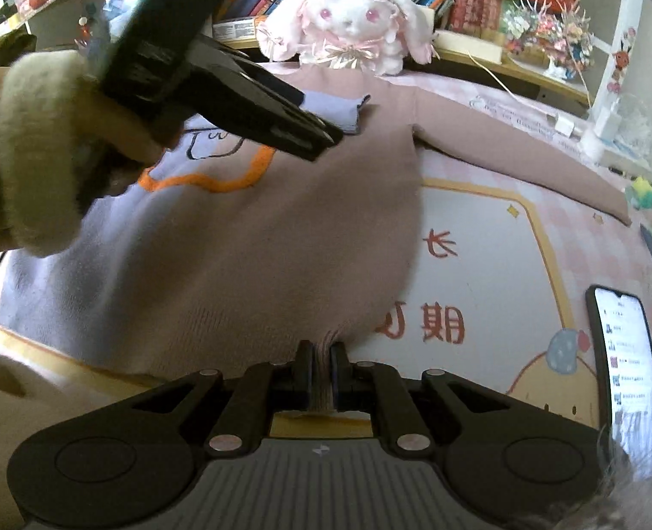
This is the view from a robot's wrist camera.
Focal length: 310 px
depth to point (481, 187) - 25.5 centimeters
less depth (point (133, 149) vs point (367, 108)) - Point (133, 149)
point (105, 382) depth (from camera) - 14.9 centimeters
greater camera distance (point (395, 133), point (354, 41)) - Point (354, 41)
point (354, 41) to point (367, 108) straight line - 14.5 centimeters
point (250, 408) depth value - 6.8 centimeters
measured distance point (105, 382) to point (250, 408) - 14.6 centimeters
